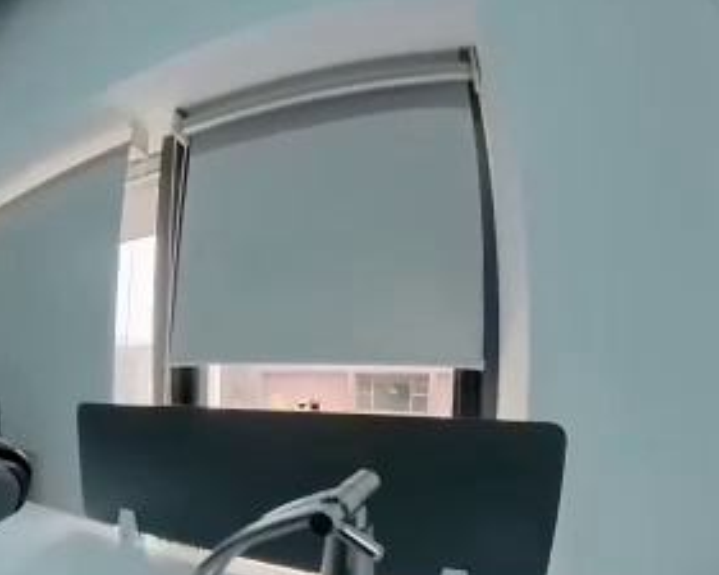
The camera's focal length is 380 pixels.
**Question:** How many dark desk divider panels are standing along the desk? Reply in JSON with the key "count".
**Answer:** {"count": 1}

**Question:** please estimate depth for the upright post near (341, 558)
I need it in inches.
**Answer:** about 4.9 inches

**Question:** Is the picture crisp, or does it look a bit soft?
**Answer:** It looks rather soft, with little fine detail and a washed-out view through the window.

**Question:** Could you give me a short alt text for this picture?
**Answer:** Desk divider below a window with a roller blind

